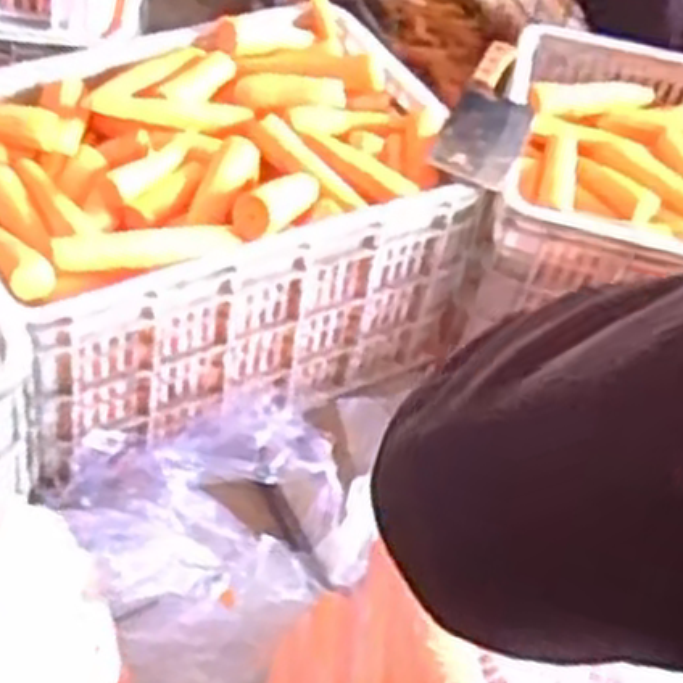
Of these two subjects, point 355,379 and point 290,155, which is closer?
point 290,155

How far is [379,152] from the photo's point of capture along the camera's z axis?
1.228m

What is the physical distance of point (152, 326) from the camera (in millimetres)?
1088

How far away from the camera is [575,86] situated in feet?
4.621

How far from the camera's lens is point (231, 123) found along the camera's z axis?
124.0 cm

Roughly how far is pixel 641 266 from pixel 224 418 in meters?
0.449

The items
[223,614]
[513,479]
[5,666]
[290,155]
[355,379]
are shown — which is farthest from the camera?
[355,379]

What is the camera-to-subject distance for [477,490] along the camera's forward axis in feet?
1.480

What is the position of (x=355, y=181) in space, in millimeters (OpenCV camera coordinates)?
(13, -160, 1196)

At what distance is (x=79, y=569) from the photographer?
865 millimetres

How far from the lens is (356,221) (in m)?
1.150

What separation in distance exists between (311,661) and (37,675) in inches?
11.31

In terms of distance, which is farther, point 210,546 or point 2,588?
point 210,546

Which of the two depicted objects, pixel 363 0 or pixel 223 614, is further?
pixel 363 0

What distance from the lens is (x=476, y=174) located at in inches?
48.05

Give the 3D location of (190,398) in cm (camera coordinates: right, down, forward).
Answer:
(-15.2, 5.8, 119.8)

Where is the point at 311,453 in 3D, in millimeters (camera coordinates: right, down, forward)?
(-31, 114, 1227)

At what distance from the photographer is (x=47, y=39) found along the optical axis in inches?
49.81

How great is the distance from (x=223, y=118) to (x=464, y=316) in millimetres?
370

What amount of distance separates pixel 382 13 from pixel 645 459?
146.1 centimetres

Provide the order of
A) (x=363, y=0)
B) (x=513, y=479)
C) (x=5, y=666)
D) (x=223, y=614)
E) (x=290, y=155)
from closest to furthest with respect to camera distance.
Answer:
1. (x=513, y=479)
2. (x=5, y=666)
3. (x=223, y=614)
4. (x=290, y=155)
5. (x=363, y=0)

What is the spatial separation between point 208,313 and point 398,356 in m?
0.302

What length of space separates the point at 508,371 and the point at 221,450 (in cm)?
78.3
